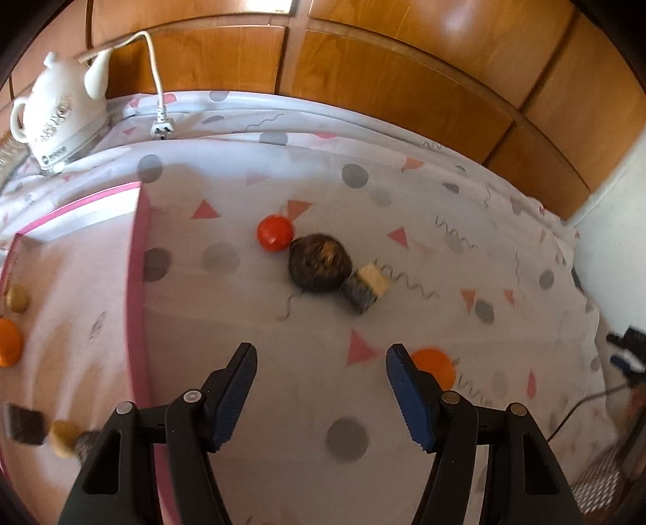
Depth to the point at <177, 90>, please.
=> Approx. 10.1 in.
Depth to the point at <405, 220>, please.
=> Approx. 9.9 in.
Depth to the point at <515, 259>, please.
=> Approx. 10.1 in.
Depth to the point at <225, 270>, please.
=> Approx. 6.8 in.
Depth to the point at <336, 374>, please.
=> Approx. 6.2 in.
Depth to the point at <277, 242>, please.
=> Approx. 7.0 in.
